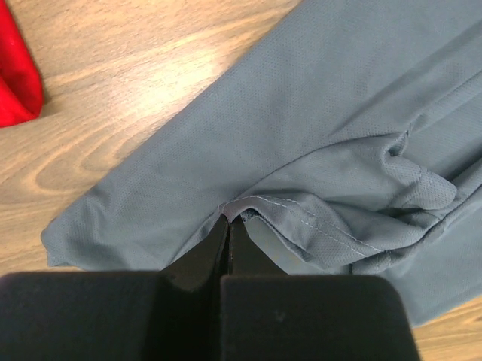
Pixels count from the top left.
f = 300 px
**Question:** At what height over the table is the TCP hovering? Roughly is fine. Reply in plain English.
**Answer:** The tips are 4 cm up.

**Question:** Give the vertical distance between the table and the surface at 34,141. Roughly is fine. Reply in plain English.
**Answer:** Its height is 0 cm.

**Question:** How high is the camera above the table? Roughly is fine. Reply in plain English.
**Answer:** The camera is at 17 cm.

